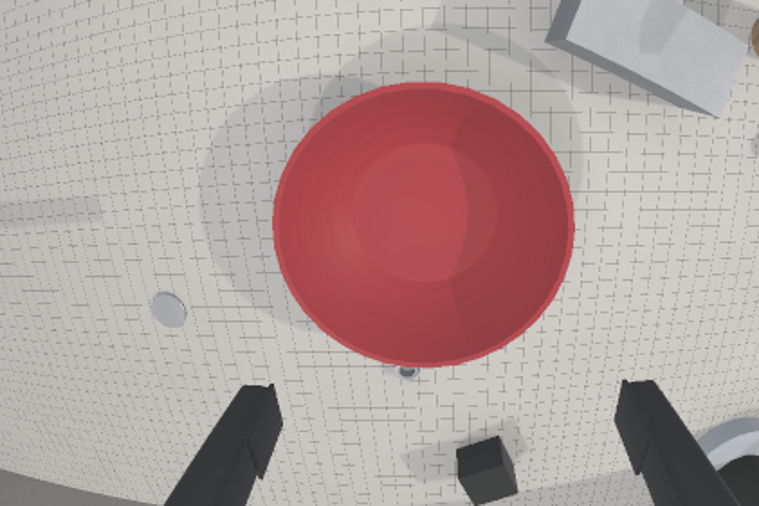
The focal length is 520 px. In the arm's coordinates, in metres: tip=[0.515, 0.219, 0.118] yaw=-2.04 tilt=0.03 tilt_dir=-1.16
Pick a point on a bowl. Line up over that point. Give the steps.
Bowl: pixel (422, 224)
Spot straight below the gripper: (440, 207)
Gap right in the image ~ -0.009 m
Gap up in the image ~ -0.008 m
Image right, in the arm's axes = (cos(yaw), sin(yaw)) = (cos(-2.04), sin(-2.04)) = (-0.452, -0.892)
Image up, in the arm's axes = (-sin(yaw), cos(yaw)) = (0.892, -0.452)
Move = gap right * image right + gap up * image up = -0.009 * (-0.452, -0.892) + (-0.008) * (0.892, -0.452) = (-0.003, 0.012) m
Target = tip + move = (0.515, 0.219) + (-0.003, 0.012) = (0.512, 0.231) m
Length of the move = sqrt((-0.003)**2 + 0.012**2) = 0.012 m
Lined up to begin with (within 0.02 m)? 0.012 < 0.02, so yes
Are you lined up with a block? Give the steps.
Block: pixel (646, 38)
Spot straight below the gripper: (440, 207)
Gap right in the image ~ 0.086 m
Gap up in the image ~ 0.083 m
Image right, in the arm's axes = (cos(yaw), sin(yaw)) = (cos(-2.04), sin(-2.04)) = (-0.452, -0.892)
Image up, in the arm's axes = (-sin(yaw), cos(yaw)) = (0.892, -0.452)
Move = gap right * image right + gap up * image up = 0.086 * (-0.452, -0.892) + 0.083 * (0.892, -0.452) = (0.035, -0.114) m
Target = tip + move = (0.515, 0.219) + (0.035, -0.114) = (0.550, 0.105) m
Length of the move = sqrt(0.035**2 + (-0.114)**2) = 0.119 m
Lined up (within 0.02 m)? 0.119 >= 0.02, so no
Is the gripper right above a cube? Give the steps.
Cube: pixel (485, 470)
Spot straight below the gripper: (440, 207)
Gap right in the image ~ 0.024 m
Gap up in the image ~ -0.153 m
Image right, in the arm's axes = (cos(yaw), sin(yaw)) = (cos(-2.04), sin(-2.04)) = (-0.452, -0.892)
Image up, in the arm's axes = (-sin(yaw), cos(yaw)) = (0.892, -0.452)
Move = gap right * image right + gap up * image up = 0.024 * (-0.452, -0.892) + (-0.153) * (0.892, -0.452) = (-0.147, 0.048) m
Target = tip + move = (0.515, 0.219) + (-0.147, 0.048) = (0.368, 0.267) m
Length of the move = sqrt((-0.147)**2 + 0.048**2) = 0.155 m
Lined up (within 0.02 m)? 0.155 >= 0.02, so no
